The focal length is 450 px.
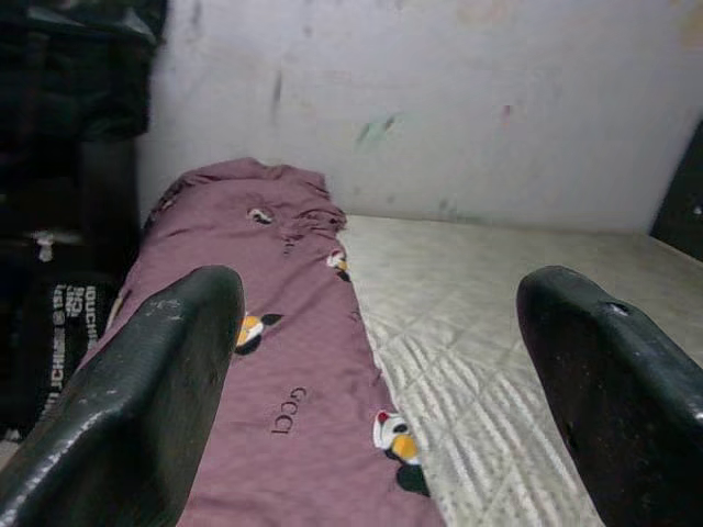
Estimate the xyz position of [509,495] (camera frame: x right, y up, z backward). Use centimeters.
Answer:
(19.4, -29.2, -55.4)

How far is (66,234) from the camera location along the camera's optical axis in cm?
98.7

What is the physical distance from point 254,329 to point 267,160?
716 mm

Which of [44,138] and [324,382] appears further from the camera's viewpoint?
[44,138]

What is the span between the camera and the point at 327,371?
69.0 centimetres

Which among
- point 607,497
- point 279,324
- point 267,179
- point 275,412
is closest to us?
point 607,497

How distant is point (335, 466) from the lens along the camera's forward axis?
533mm

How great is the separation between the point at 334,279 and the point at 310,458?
46.8 centimetres

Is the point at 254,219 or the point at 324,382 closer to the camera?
the point at 324,382

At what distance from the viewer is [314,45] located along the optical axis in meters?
1.235

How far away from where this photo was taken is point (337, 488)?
0.507m

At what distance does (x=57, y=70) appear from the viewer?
826 mm

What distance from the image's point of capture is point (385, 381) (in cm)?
71.8

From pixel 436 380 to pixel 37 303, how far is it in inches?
34.77

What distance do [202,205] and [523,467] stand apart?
900 millimetres

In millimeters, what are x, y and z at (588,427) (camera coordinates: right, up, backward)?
(40, -28, -75)

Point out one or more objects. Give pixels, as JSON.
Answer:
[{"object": "pale marked wall", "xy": [438, 99]}]

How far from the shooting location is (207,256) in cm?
94.9
